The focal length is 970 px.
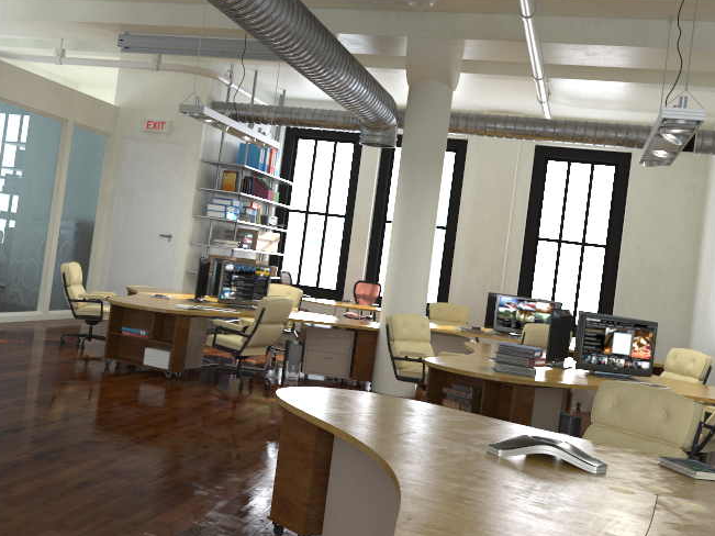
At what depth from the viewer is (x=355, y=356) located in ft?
38.8

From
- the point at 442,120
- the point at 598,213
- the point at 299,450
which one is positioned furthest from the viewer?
the point at 598,213

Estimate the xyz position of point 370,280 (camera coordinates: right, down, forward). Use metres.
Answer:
(0.22, 0.23, 18.64)

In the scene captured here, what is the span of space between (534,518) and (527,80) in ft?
37.2

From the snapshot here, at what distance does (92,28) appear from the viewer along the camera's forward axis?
1255 cm

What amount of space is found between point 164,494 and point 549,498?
2681 mm

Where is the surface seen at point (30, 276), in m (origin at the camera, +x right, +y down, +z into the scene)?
(-4.75, 0.14, 13.71)

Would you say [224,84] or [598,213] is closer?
[224,84]

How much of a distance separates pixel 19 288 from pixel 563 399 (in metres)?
7.52

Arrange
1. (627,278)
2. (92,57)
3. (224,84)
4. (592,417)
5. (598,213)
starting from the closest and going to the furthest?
(592,417), (224,84), (92,57), (627,278), (598,213)

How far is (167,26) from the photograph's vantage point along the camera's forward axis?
39.5 ft

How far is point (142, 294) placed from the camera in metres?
11.7

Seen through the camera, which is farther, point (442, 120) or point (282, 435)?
point (442, 120)

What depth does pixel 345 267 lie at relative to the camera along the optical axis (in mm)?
18732

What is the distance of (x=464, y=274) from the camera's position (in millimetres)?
18107

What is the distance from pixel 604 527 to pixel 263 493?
120 inches

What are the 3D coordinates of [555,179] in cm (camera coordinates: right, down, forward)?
(482, -222, 2523)

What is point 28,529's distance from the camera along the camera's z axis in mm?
4597

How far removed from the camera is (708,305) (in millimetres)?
15068

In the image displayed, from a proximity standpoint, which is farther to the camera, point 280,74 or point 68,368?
point 280,74

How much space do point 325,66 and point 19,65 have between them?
389 inches

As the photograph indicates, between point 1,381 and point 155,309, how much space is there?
1942 mm

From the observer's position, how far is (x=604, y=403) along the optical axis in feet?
19.3
